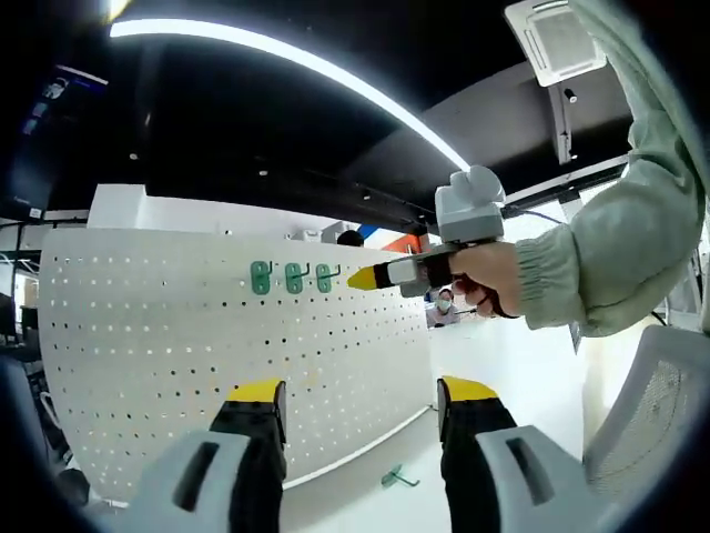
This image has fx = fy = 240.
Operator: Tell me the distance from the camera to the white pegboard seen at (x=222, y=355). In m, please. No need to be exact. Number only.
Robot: 0.2
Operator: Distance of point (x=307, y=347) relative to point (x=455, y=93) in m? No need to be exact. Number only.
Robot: 2.7
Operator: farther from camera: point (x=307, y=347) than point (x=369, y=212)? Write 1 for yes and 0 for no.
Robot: 0
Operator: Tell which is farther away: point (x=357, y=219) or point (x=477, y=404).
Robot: point (x=357, y=219)
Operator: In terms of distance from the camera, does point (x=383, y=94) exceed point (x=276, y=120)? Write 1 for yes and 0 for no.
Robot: 0
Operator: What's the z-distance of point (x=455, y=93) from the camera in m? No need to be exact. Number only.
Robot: 1.8
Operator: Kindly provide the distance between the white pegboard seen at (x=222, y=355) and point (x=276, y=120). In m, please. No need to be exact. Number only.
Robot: 2.4
